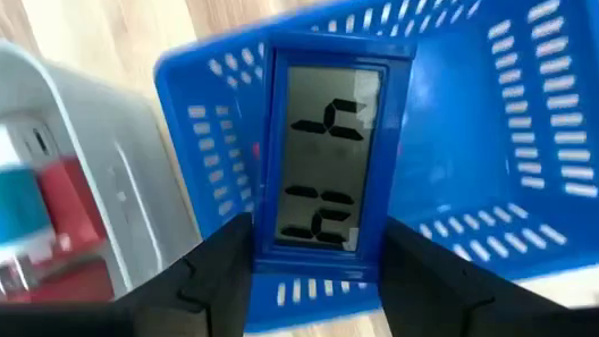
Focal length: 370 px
Centering the claw on the blue tray at [505, 131] means moving it ten centimetres right and one centimetre up.
Distance from the fingertips to the small blue clock at [329, 165]: three centimetres.
Counting only the direction the gripper points, the blue tray at [505, 131] is ahead of the jaw tips by seven centimetres.
